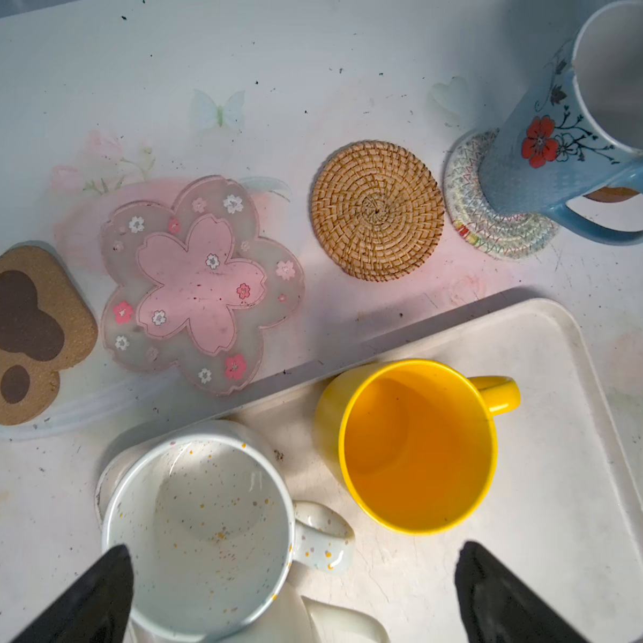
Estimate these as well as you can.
If the photo were rotated 360 degrees, which side would the tray at (561,521) end up on, left or right? -> Right
Does the left half of the photo contain less or more of the speckled mug than the right half? -> More
